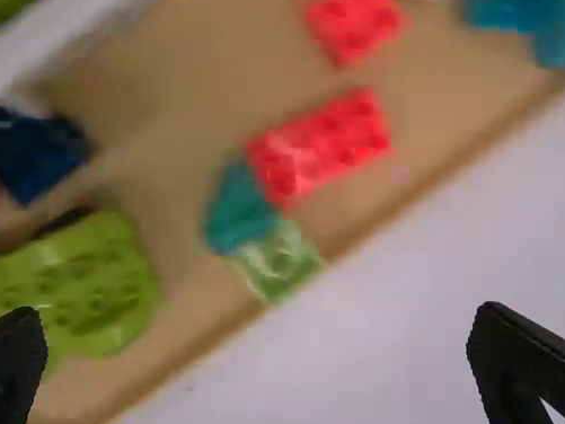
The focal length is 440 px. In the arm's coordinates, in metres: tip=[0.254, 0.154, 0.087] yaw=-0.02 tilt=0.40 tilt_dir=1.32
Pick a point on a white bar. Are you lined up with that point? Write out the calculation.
White bar: pixel (44, 29)
Where the gripper would land: (237, 235)
Offset right in the image ~ -0.070 m
Offset up in the image ~ 0.082 m
Image right, in the arm's axes = (cos(yaw), sin(yaw)) = (cos(-0.02), sin(-0.02)) = (1.000, -0.020)
Image up, in the arm's axes = (-sin(yaw), cos(yaw)) = (0.020, 1.000)
Move = offset right * image right + offset up * image up = -0.070 * (1.000, -0.020) + 0.082 * (0.020, 1.000) = (-0.068, 0.083) m
New position = tip + move = (0.254, 0.154) + (-0.068, 0.083) = (0.186, 0.237) m
Distance to move = sqrt((-0.068)**2 + 0.083**2) = 0.107 m
Lined up (within 0.02 m)? 0.107 >= 0.02, so no
